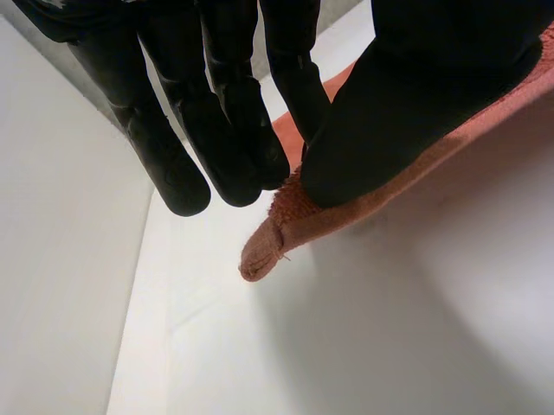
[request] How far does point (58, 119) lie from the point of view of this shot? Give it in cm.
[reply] 52.9
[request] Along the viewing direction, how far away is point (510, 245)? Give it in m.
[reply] 0.169
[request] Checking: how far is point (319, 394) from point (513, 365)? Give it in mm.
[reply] 90
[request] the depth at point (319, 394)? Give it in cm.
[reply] 17.6
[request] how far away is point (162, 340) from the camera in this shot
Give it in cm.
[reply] 29.8
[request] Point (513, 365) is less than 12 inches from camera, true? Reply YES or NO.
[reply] YES.
